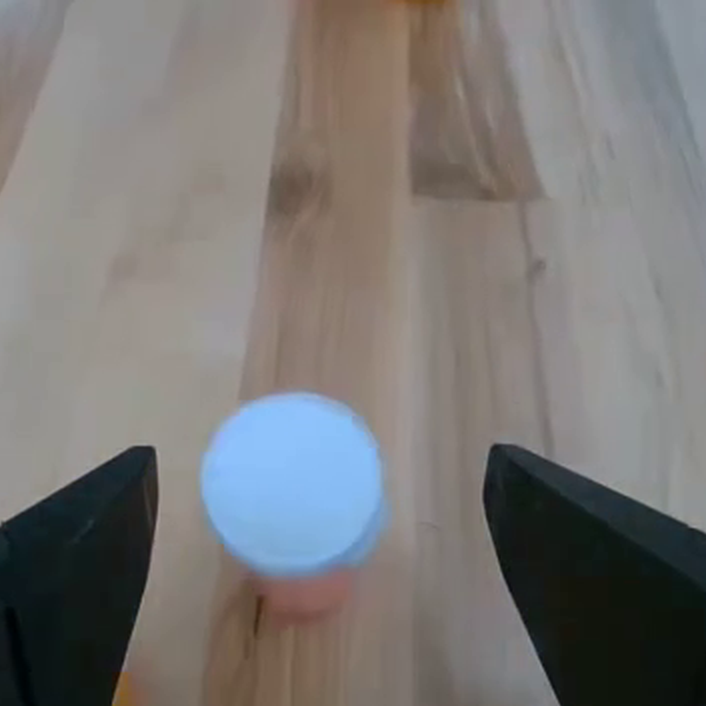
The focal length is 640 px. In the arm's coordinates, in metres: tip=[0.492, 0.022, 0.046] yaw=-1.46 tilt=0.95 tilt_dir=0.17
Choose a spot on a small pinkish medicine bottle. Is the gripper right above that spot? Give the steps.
Small pinkish medicine bottle: at (293, 469)
Going straight down, the gripper lands at: (324, 472)
Offset right in the image ≈ -0.005 m
Offset up in the image ≈ -0.008 m
Image right, in the arm's axes = (cos(yaw), sin(yaw)) = (cos(-1.46), sin(-1.46)) = (0.111, -0.994)
Image up, in the arm's axes = (-sin(yaw), cos(yaw)) = (0.994, 0.111)
Move = offset right * image right + offset up * image up = -0.005 * (0.111, -0.994) + (-0.008) * (0.994, 0.111) = (-0.009, 0.004) m
Goal = tip + move = (0.492, 0.022) + (-0.009, 0.004) = (0.483, 0.026) m
Length of the move = sqrt((-0.009)^2 + 0.004^2) = 0.010 m
Lined up (within 0.02 m)? 0.010 < 0.02, so yes
